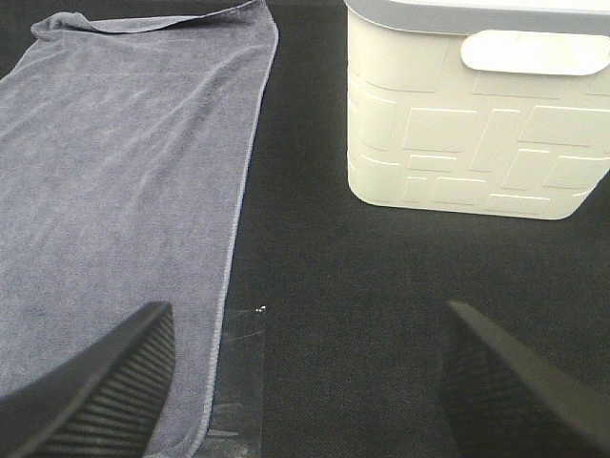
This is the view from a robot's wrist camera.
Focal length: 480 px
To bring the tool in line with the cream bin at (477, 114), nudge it right.
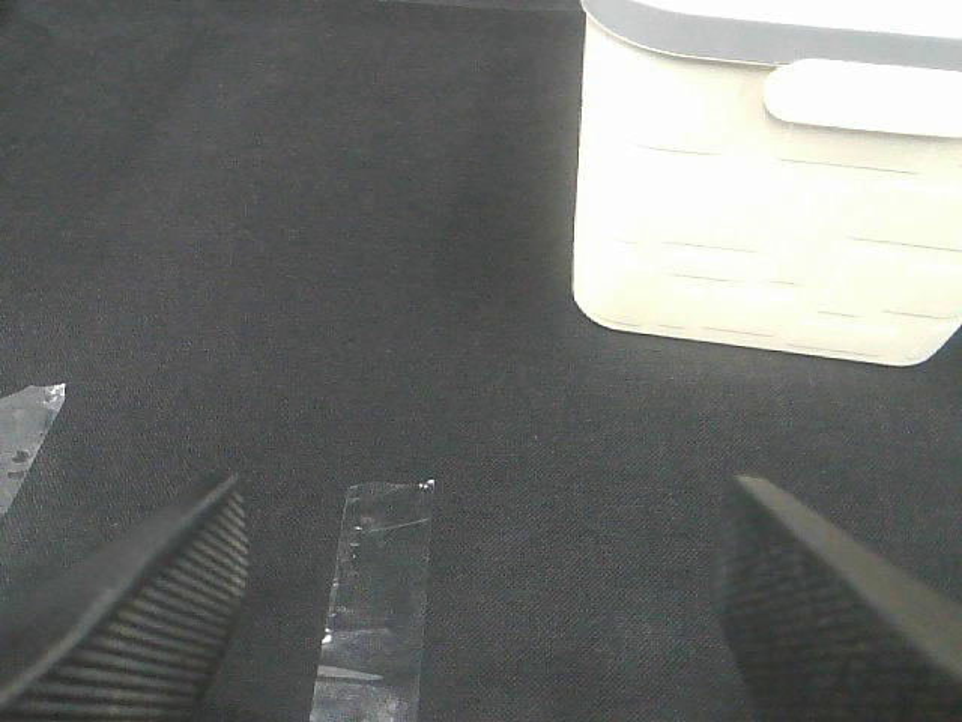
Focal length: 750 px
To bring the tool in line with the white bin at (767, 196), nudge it right.
